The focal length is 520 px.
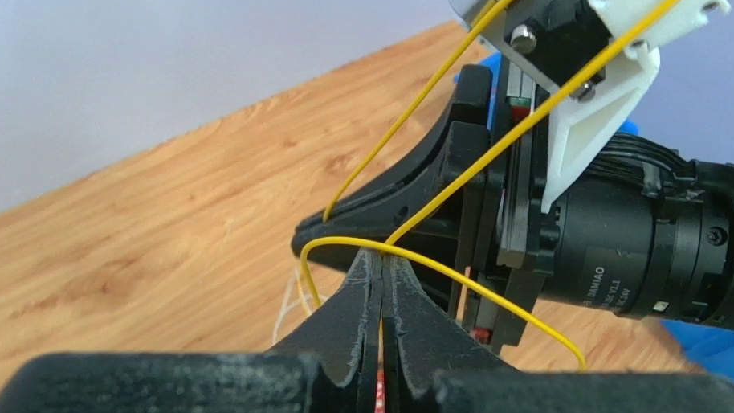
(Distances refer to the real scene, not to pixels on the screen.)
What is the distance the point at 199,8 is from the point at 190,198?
0.226 meters

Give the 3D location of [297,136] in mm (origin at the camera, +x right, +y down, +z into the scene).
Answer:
(-96, -98, 728)

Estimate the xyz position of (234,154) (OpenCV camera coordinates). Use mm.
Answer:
(-175, -69, 697)

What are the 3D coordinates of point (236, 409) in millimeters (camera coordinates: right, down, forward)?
(-8, 12, 31)

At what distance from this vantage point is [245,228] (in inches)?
25.27

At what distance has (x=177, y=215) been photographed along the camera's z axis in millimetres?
639

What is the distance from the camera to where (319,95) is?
77.5 cm

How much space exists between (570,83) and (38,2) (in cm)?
50.3

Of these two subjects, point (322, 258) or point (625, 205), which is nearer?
point (625, 205)

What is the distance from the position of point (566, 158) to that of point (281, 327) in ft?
1.596

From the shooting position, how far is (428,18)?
0.866 metres

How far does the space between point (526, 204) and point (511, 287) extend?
0.103ft

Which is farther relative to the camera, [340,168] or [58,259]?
[340,168]

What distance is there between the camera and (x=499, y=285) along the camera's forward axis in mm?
175

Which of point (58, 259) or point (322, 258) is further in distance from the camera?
point (58, 259)

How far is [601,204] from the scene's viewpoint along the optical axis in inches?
6.44

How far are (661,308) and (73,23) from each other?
540 millimetres

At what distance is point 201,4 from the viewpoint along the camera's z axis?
57.0 cm

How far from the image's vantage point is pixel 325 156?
71.7 centimetres

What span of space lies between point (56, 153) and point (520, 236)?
1.982ft

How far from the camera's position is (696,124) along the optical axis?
71.8 centimetres

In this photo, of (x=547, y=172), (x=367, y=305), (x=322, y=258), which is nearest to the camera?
(x=367, y=305)

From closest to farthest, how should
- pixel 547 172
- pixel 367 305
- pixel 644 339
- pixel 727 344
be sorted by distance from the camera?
pixel 367 305 < pixel 547 172 < pixel 727 344 < pixel 644 339
